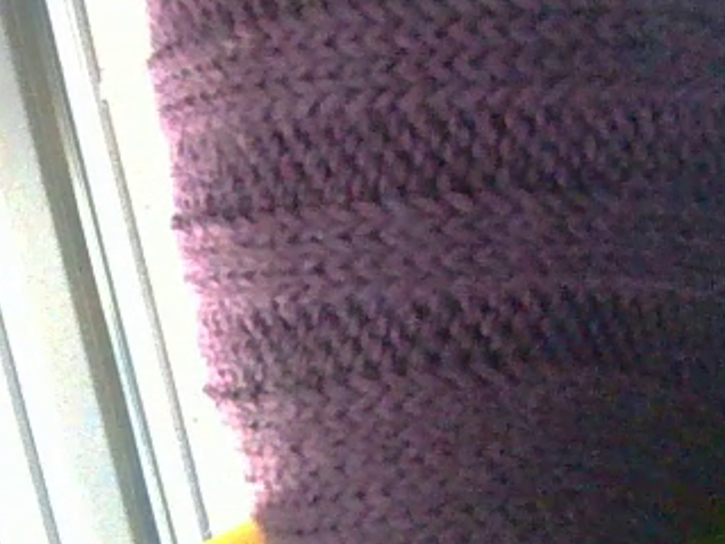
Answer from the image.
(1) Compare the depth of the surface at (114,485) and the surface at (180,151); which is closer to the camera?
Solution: surface at (180,151)
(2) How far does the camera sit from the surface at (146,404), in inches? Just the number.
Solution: 7.4
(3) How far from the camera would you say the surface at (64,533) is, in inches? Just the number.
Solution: 8.2
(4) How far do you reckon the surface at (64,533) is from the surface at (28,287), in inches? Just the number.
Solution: 2.2
